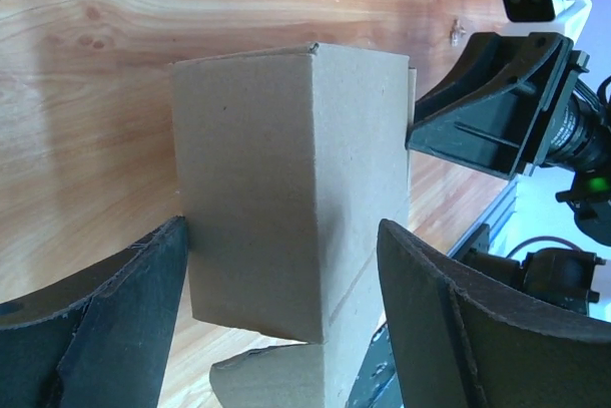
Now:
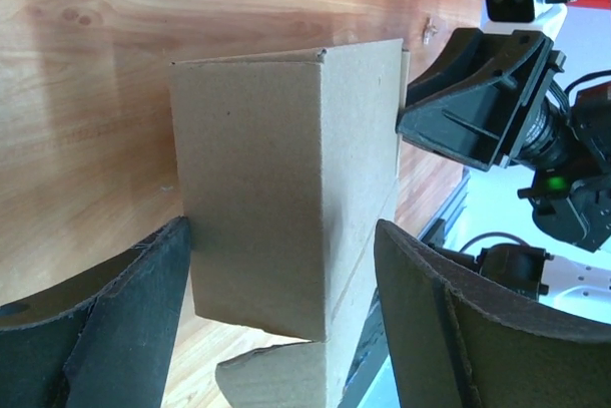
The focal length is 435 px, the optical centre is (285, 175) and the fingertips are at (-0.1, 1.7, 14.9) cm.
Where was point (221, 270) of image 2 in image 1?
[218, 269]
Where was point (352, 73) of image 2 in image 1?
[349, 75]
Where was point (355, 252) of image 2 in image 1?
[358, 258]
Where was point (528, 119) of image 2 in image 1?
[552, 124]
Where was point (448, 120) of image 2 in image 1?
[462, 132]
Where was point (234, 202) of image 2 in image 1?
[231, 199]
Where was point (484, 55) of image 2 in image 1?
[502, 60]
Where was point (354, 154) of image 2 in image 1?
[354, 157]
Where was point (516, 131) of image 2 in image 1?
[538, 138]
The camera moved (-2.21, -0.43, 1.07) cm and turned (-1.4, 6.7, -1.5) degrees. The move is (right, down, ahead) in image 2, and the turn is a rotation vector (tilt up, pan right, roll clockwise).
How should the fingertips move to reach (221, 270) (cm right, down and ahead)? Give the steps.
Same point in image 1: (218, 269)
Lens distortion: small
With the camera's turn undone = (218, 269) rotated by (1.4, -6.7, 1.5) degrees = (163, 258)
Shift in x = 163 - 221 = -58 px
Pixels from centre = 163 - 285 = -122 px
Depth = (focal length * move right - pixels from centre * move ahead) / shift = (435 * (-2.21) - (-122) * 1.07) / (-58) = (-961.35 - (-130.54)) / (-58) = -830.81 / (-58) = 14.3 cm
Right of the camera = (x - centre x) * depth / focal length = (221 - 285) * 14.3 / 435 = -2.1 cm
Down from the camera = (y - centre y) * depth / focal length = (270 - 175) * 14.3 / 435 = 3.1 cm
From the fingertips = (right, down, depth) - fingertips = (-2.1, 3.1, 14.3) - (-0.1, 1.7, 14.9) = (-2.0, 1.4, -0.6) cm
Between the fingers? yes
